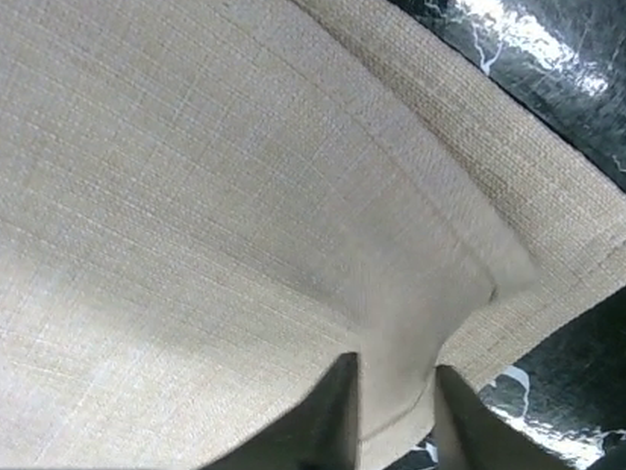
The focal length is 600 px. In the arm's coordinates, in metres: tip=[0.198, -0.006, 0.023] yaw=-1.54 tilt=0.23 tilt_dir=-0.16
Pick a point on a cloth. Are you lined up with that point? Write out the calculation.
Cloth: pixel (188, 193)
Going straight down, the gripper lands at: (392, 333)
Gap right in the picture ≈ -0.045 m
Gap up in the picture ≈ 0.045 m
Picture right, in the arm's axes = (cos(yaw), sin(yaw)) = (cos(-1.54), sin(-1.54)) = (0.031, -1.000)
Picture up, in the arm's axes = (-sin(yaw), cos(yaw)) = (1.000, 0.031)
Move = gap right · picture right + gap up · picture up = -0.045 · (0.031, -1.000) + 0.045 · (1.000, 0.031) = (0.044, 0.046) m
New position = tip + move = (0.198, -0.006) + (0.044, 0.046) = (0.242, 0.040) m
Distance to move = √(0.044² + 0.046²) = 0.064 m
Lined up (within 0.02 m)? 0.064 ≥ 0.02, so no
